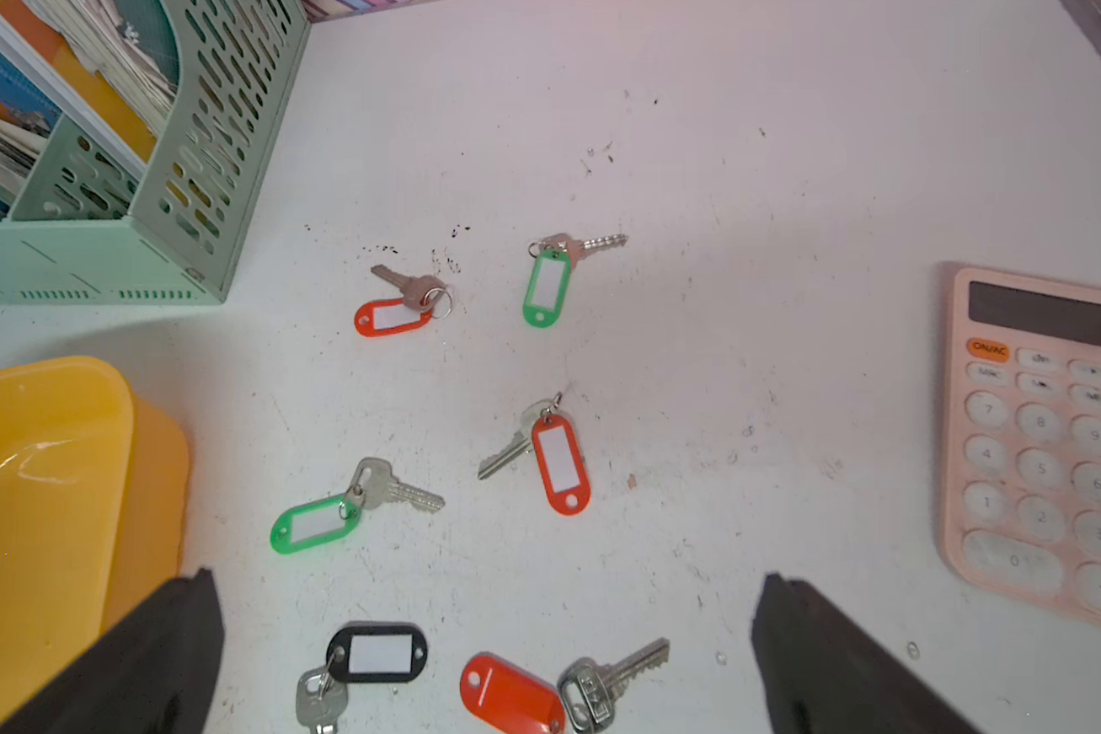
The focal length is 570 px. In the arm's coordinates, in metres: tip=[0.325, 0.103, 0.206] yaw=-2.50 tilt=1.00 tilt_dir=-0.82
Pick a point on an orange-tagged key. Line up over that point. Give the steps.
Orange-tagged key: at (509, 698)
Going straight down, the gripper lands at: (565, 635)
Gap right in the picture ≈ -0.027 m
Gap up in the picture ≈ -0.024 m
Picture right, in the arm's axes = (cos(yaw), sin(yaw)) = (cos(-2.50), sin(-2.50)) = (-0.801, -0.598)
Picture up, in the arm's axes = (-sin(yaw), cos(yaw)) = (0.598, -0.801)
Move = gap right × picture right + gap up × picture up = -0.027 × (-0.801, -0.598) + (-0.024) × (0.598, -0.801) = (0.007, 0.035) m
Target = tip + move = (0.325, 0.103) + (0.007, 0.035) = (0.332, 0.138) m
Distance to move = √(0.007² + 0.035²) = 0.036 m
Lined up before the move (within 0.02 m)? 0.036 ≥ 0.02, so no
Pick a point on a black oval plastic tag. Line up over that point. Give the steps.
Black oval plastic tag: at (374, 652)
Going straight down, the gripper lands at: (565, 635)
Gap right in the picture ≈ -0.092 m
Gap up in the picture ≈ -0.008 m
Picture right, in the arm's axes = (cos(yaw), sin(yaw)) = (cos(-2.50), sin(-2.50)) = (-0.801, -0.598)
Picture up, in the arm's axes = (-sin(yaw), cos(yaw)) = (0.598, -0.801)
Move = gap right × picture right + gap up × picture up = -0.092 × (-0.801, -0.598) + (-0.008) × (0.598, -0.801) = (0.069, 0.061) m
Target = tip + move = (0.325, 0.103) + (0.069, 0.061) = (0.394, 0.164) m
Distance to move = √(0.069² + 0.061²) = 0.092 m
Lined up before the move (within 0.02 m)? 0.092 ≥ 0.02, so no
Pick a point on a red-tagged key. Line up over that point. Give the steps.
Red-tagged key: at (559, 455)
Going straight down, the gripper lands at: (565, 635)
Gap right in the picture ≈ 0.001 m
Gap up in the picture ≈ 0.077 m
Picture right, in the arm's axes = (cos(yaw), sin(yaw)) = (cos(-2.50), sin(-2.50)) = (-0.801, -0.598)
Picture up, in the arm's axes = (-sin(yaw), cos(yaw)) = (0.598, -0.801)
Move = gap right × picture right + gap up × picture up = 0.001 × (-0.801, -0.598) + 0.077 × (0.598, -0.801) = (0.045, -0.062) m
Target = tip + move = (0.325, 0.103) + (0.045, -0.062) = (0.370, 0.041) m
Distance to move = √(0.045² + (-0.062)²) = 0.077 m
Lined up before the move (within 0.02 m)? 0.077 ≥ 0.02, so no
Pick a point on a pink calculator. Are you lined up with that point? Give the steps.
Pink calculator: at (1071, 515)
Going straight down, the gripper lands at: (565, 635)
Gap right in the picture ≈ 0.222 m
Gap up in the picture ≈ 0.044 m
Picture right, in the arm's axes = (cos(yaw), sin(yaw)) = (cos(-2.50), sin(-2.50)) = (-0.801, -0.598)
Picture up, in the arm's axes = (-sin(yaw), cos(yaw)) = (0.598, -0.801)
Move = gap right × picture right + gap up × picture up = 0.222 × (-0.801, -0.598) + 0.044 × (0.598, -0.801) = (-0.152, -0.168) m
Target = tip + move = (0.325, 0.103) + (-0.152, -0.168) = (0.173, -0.065) m
Distance to move = √((-0.152)² + (-0.168)²) = 0.227 m
Lined up (within 0.02 m)? 0.227 ≥ 0.02, so no
